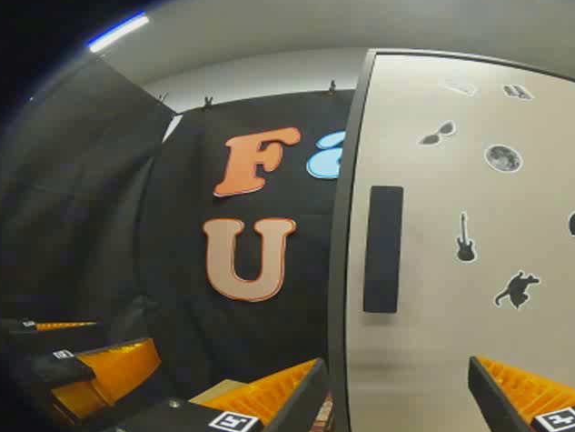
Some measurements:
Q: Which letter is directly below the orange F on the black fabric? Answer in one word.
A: U
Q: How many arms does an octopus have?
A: Eight arms
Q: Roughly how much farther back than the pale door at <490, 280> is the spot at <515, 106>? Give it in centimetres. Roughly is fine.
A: 5 cm
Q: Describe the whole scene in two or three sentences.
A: A pale panel with a dark frame and a dark upright handle fills the right side, decorated with several stickers. Behind it, black fabric hangs with large colourful letters on it. Orange and black gripper fingers reach in along the bottom of the view.
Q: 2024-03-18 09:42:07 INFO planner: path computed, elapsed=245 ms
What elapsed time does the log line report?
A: The log line reports an elapsed time of 245 ms.
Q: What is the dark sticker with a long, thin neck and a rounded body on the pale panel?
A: A guitar
